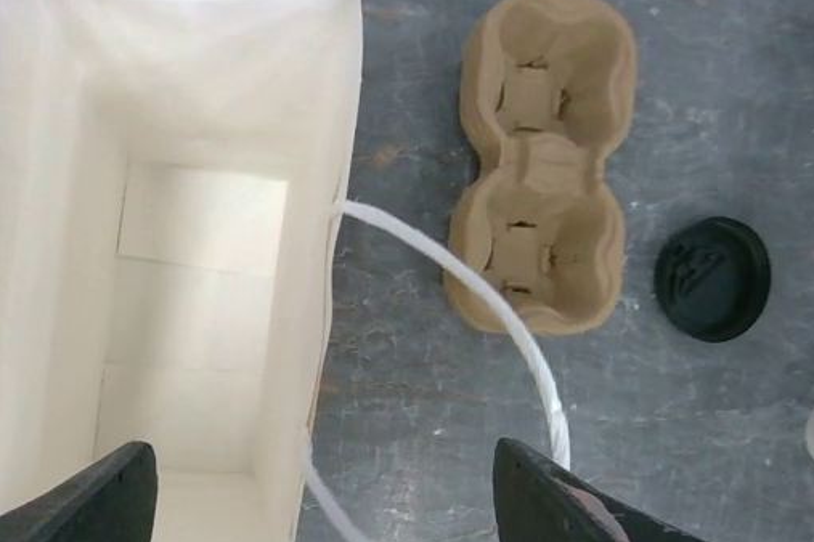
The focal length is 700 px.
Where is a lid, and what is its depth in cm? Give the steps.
Location: (713, 276)
Edges: (689, 228), (741, 333)
Apparent span = sqrt((741 - 689)^2 + (333 - 228)^2) = 117 px
Physical span: about 8.9 cm
Depth = focal length * physical span / apparent span = 700 * 8.9 / 117 = 53.2 cm
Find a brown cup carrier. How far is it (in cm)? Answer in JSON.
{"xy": [548, 55], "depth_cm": 46.3}
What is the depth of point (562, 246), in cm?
46.5
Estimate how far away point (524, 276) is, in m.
0.473
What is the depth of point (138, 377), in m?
0.471
